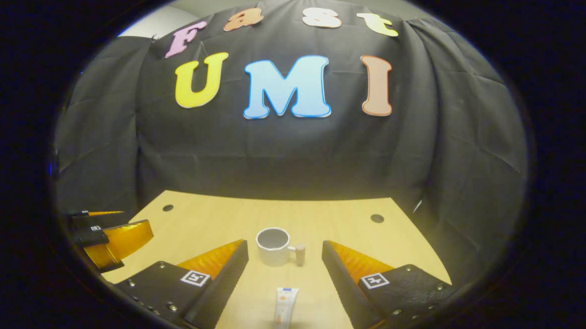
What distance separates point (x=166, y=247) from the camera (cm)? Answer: 30.4cm
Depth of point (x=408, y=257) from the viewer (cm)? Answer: 30.5cm
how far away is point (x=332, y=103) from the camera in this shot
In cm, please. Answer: 59.7cm
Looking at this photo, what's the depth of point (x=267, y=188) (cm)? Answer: 71.1cm
